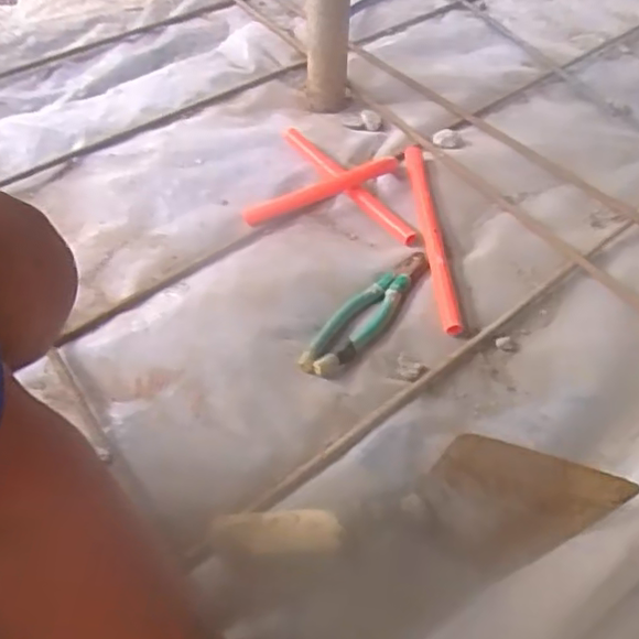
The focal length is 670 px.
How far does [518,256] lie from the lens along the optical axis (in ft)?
2.696

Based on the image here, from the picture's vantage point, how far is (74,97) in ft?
3.603

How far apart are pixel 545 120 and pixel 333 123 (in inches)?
12.97

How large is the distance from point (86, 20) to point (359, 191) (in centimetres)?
75.2

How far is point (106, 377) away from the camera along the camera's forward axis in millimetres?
719

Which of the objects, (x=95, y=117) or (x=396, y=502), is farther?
(x=95, y=117)

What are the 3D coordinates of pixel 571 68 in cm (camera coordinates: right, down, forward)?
(43.8, -43.6, 113.7)

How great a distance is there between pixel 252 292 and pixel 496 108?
542mm

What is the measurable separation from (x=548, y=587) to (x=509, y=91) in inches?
31.55

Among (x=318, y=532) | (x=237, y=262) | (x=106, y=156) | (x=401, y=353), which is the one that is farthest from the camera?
(x=106, y=156)

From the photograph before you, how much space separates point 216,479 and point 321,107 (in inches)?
25.87

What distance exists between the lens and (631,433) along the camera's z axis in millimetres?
670

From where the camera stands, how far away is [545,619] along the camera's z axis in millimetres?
518

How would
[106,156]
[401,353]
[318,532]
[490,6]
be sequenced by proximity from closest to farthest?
[318,532], [401,353], [106,156], [490,6]

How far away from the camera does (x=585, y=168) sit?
0.933 m

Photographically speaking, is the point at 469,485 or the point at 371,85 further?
the point at 371,85

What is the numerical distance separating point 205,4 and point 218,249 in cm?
71.4

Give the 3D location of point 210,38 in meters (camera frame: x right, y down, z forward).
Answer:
(-0.202, -0.523, 1.210)

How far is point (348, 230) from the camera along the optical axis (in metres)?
0.856

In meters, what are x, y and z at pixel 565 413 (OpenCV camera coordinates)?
(0.245, 0.093, 0.678)

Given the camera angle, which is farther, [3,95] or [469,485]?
[3,95]

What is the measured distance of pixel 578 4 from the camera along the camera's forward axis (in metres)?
1.307

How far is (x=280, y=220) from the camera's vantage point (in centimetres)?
87.2
